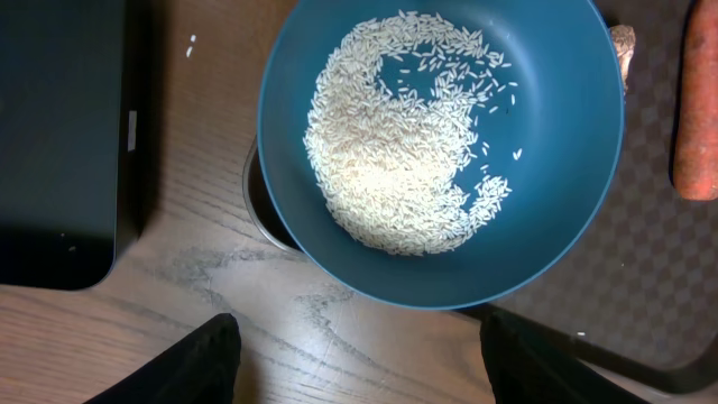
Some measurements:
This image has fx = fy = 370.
In the left-right direction, the light blue bowl at <562, 124> is displaced from the claw by 5.0in to the right.
The axial distance from the jaws to the light blue bowl at <562, 124> is 6.1in.
Judging by the wrist camera, the tool tip reaches alignment with the light blue bowl at <562, 124> by moving up.
